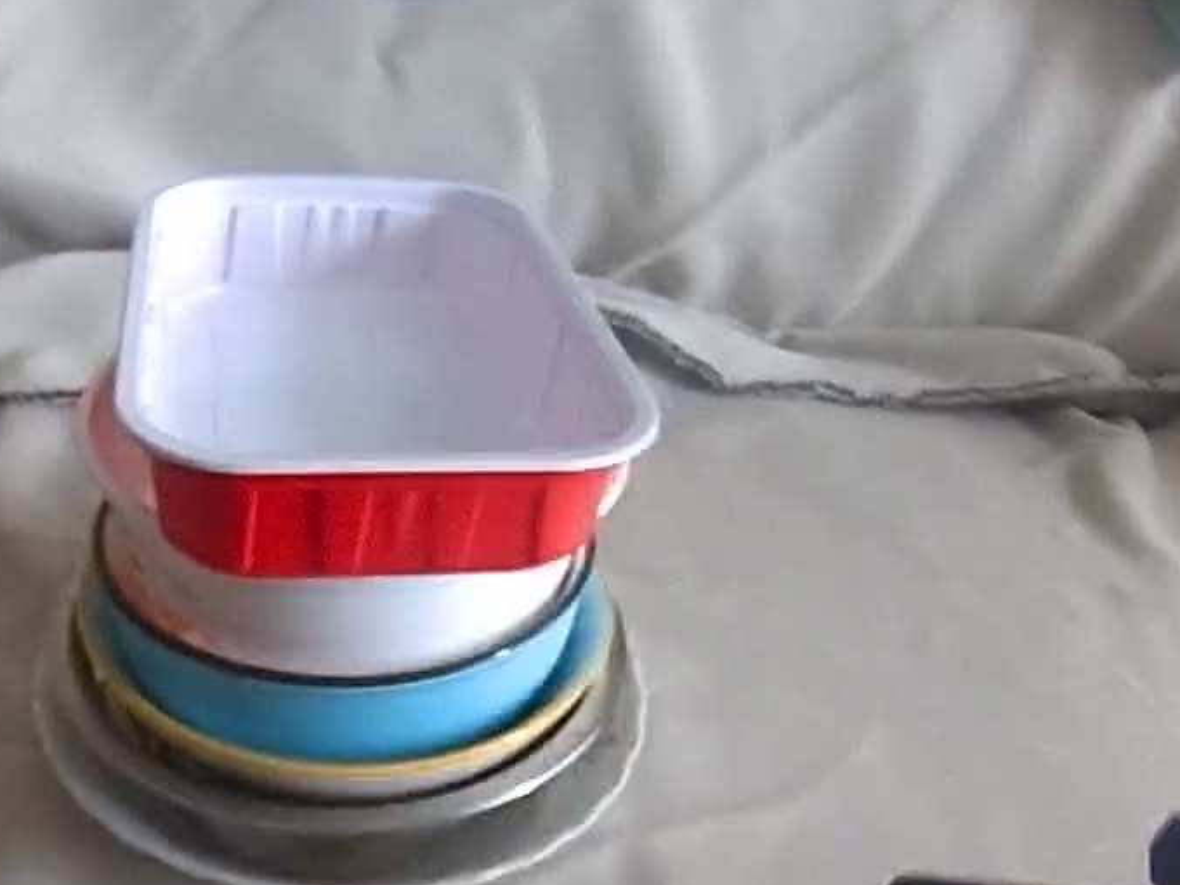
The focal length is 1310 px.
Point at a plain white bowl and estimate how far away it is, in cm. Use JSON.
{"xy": [356, 623], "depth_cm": 30.0}
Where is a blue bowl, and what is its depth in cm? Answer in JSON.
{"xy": [396, 717], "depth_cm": 31.8}
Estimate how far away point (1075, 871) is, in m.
0.44
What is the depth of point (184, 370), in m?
0.34
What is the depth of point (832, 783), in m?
0.45
